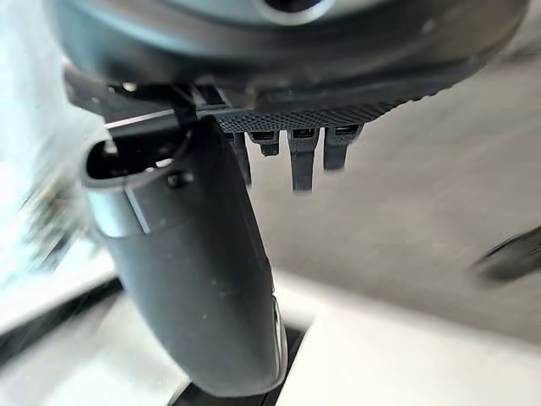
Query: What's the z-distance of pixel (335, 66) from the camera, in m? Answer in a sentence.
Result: The camera is separated from pixel (335, 66) by 0.047 meters.
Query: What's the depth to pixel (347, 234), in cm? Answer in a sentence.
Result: In this image, the depth of pixel (347, 234) is roughly 63.9 centimeters.
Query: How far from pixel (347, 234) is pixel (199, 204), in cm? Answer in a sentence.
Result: distance from pixel (199, 204) to pixel (347, 234) is roughly 61.9 centimeters
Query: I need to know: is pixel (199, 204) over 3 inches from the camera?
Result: No.
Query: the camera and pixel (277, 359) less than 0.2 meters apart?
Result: Yes.
